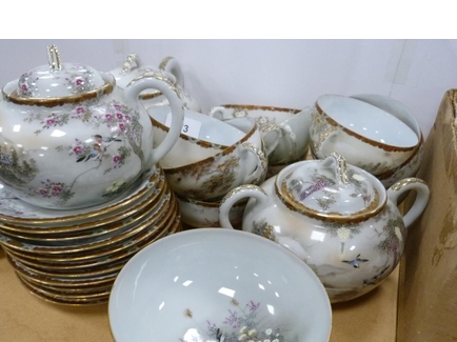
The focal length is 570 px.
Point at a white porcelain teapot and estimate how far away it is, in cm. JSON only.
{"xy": [71, 132], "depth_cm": 40.0}
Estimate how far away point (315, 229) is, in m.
0.439
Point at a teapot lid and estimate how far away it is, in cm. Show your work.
Position in the image: (331, 189)
Edges: (276, 181), (384, 199)
Apparent size = √((384 - 276)² + (199 - 181)²) = 109 px
Real size ≈ 8.6 cm
Distance from the camera = focal length · real size / apparent size = 570 · 8.6 / 109 = 45.0 cm
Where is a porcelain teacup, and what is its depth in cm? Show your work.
Position in the image: (210, 156)
Edges: (154, 141), (266, 168)
Apparent size = √((266 - 154)² + (168 - 141)²) = 115 px
Real size ≈ 10.1 cm
Distance from the camera = focal length · real size / apparent size = 570 · 10.1 / 115 = 50.1 cm
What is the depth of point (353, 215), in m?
0.432
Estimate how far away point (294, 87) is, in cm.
62.8
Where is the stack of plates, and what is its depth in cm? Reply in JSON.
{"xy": [73, 235], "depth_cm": 43.3}
